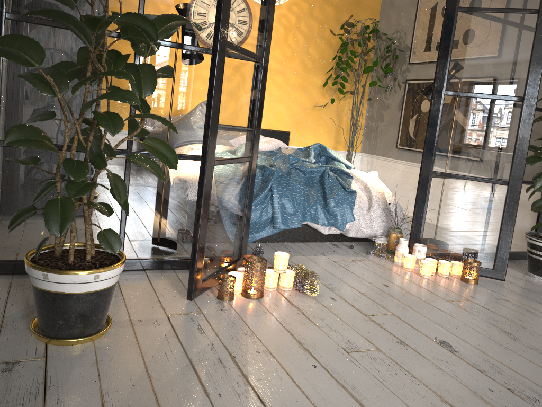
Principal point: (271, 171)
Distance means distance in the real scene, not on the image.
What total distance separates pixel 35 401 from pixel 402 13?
5519mm

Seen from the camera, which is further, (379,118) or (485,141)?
(379,118)

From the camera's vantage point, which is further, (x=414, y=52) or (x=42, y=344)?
(x=414, y=52)

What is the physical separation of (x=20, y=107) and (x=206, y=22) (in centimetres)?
101

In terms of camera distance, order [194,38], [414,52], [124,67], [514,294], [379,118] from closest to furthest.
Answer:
[124,67], [194,38], [514,294], [414,52], [379,118]

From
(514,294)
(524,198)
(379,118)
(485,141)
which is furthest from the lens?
(379,118)

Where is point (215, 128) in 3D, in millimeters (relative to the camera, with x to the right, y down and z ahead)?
(-257, -197, 2152)

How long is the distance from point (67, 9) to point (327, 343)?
1923mm

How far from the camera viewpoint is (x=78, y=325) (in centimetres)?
170

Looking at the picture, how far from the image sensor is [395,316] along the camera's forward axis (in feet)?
7.65

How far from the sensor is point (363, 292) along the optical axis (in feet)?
8.61

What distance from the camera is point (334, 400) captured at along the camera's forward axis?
156 cm

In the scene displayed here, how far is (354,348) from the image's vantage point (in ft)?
6.37

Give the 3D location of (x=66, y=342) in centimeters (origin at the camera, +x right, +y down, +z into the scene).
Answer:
(-73, 61, 168)

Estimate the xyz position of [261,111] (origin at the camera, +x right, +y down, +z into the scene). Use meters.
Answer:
(-0.06, -0.34, 2.67)

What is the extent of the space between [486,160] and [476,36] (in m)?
0.83

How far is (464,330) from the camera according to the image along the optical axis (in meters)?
2.25

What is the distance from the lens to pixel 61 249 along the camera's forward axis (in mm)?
1830

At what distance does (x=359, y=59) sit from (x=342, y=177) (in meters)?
2.41

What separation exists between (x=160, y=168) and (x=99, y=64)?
18.0 inches

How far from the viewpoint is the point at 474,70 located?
3121 millimetres

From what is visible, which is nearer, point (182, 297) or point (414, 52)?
point (182, 297)

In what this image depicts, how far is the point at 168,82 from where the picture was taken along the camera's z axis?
2457mm
